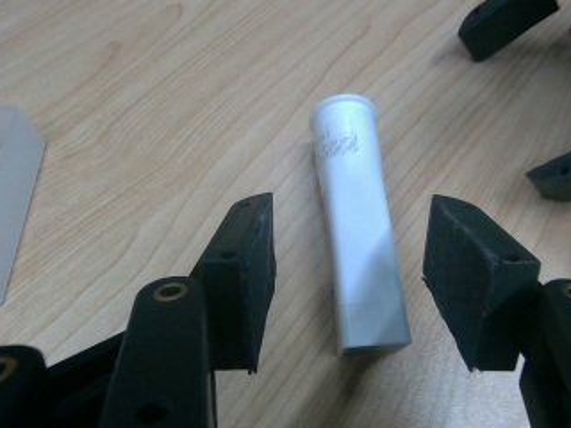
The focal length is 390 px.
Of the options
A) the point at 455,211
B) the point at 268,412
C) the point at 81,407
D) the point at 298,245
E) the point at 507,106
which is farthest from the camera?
the point at 507,106

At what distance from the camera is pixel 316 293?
0.131 meters

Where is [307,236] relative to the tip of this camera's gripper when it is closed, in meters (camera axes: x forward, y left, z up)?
(0.030, 0.010, -0.001)

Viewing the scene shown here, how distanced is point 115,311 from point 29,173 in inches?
2.73

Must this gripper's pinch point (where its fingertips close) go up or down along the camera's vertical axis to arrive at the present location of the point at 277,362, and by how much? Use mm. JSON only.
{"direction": "down", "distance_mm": 39}

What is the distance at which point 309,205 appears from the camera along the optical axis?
14.9cm

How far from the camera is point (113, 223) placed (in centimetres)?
15.0

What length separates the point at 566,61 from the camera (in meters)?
0.180

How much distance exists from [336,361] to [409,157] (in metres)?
0.086

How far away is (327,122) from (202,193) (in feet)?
0.184

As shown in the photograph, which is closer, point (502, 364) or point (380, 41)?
point (502, 364)

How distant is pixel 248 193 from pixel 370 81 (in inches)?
3.24

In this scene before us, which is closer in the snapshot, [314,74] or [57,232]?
[57,232]

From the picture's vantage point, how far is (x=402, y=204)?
0.147 meters

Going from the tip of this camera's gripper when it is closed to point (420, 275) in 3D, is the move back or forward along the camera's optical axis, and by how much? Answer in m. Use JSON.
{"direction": "forward", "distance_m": 0.019}

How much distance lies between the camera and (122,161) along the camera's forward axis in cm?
16.5

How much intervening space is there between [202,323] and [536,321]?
0.189 feet

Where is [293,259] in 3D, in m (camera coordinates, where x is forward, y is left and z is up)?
(0.138, -0.003, -0.016)

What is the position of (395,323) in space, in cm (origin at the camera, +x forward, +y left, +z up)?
(10.5, -3.0, -3.0)

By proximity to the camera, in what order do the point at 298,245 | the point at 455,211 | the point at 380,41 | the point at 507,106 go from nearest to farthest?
the point at 455,211
the point at 298,245
the point at 507,106
the point at 380,41

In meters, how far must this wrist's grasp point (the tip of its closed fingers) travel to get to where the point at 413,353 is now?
0.043

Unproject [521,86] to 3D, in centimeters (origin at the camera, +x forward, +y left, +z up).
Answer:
(17.4, -11.2, 6.0)

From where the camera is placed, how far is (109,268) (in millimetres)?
141

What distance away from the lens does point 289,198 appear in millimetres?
151

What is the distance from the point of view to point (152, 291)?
0.073 m

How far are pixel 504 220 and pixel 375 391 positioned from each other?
8.0 cm
